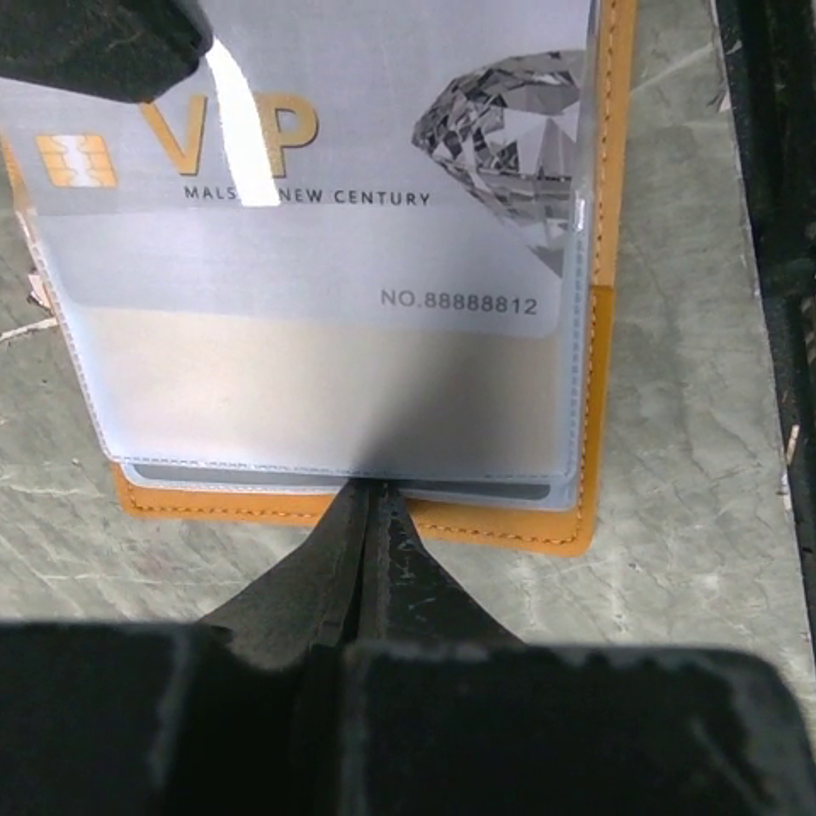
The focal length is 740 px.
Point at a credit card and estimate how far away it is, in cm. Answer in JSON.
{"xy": [318, 221], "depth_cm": 11.4}
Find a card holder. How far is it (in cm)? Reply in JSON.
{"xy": [351, 395], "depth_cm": 13.0}
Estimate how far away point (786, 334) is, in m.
0.118
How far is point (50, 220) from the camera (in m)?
0.119
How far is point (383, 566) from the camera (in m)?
0.097
